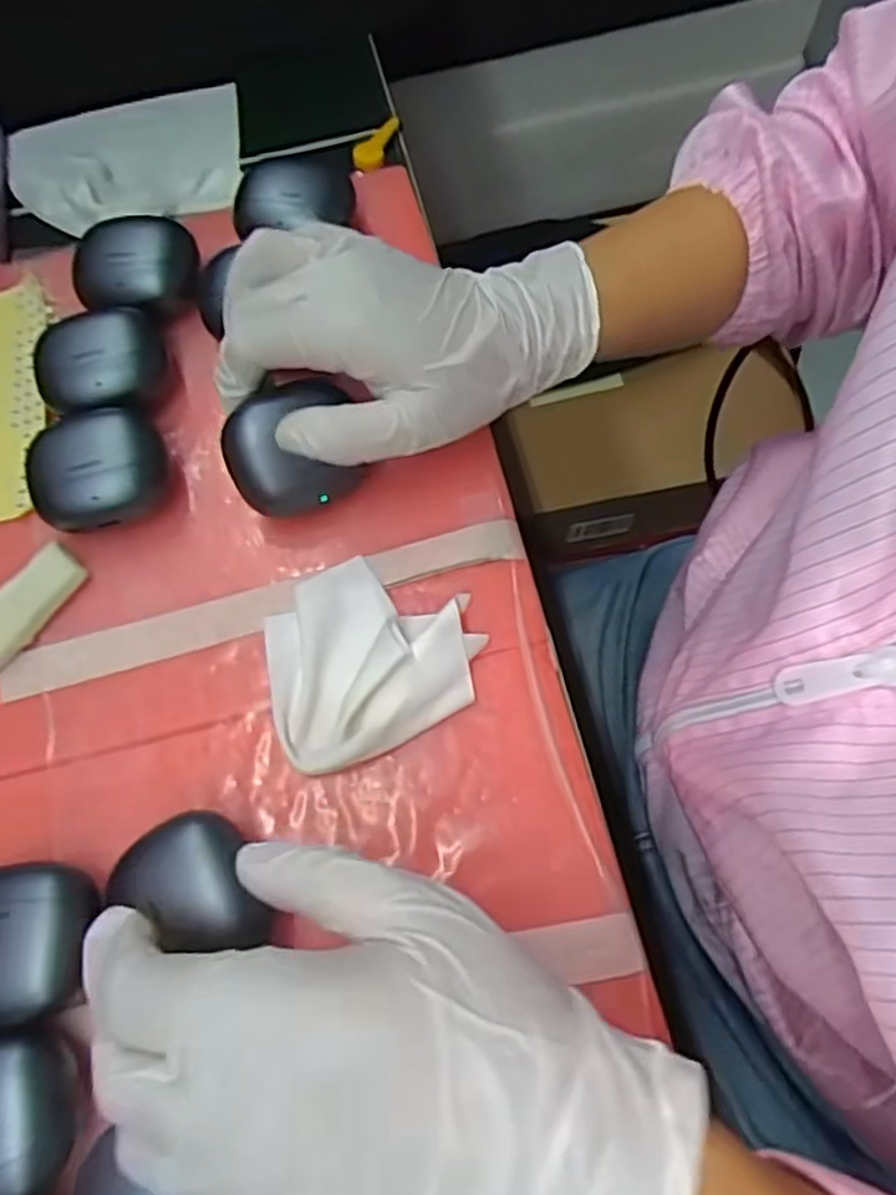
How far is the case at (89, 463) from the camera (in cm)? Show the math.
Edges: (25, 470), (171, 470)
Real span ≈ 6.1 cm
Span in pixels = 171 - 25 = 146 px
Focal length ≈ 760 px
Depth = focal length * real span / span in pixels = 760 * 6.1 / 146 = 31.8 cm
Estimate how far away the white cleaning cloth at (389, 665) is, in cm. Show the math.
Edges: (264, 640), (489, 640)
Real span ≈ 8.8 cm
Span in pixels = 489 - 264 = 225 px
Depth = focal length * real span / span in pixels = 760 * 8.8 / 225 = 29.7 cm
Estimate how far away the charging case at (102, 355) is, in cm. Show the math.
Edges: (33, 361), (171, 361)
Real span ≈ 6.1 cm
Span in pixels = 171 - 33 = 138 px
Depth = focal length * real span / span in pixels = 760 * 6.1 / 138 = 33.6 cm
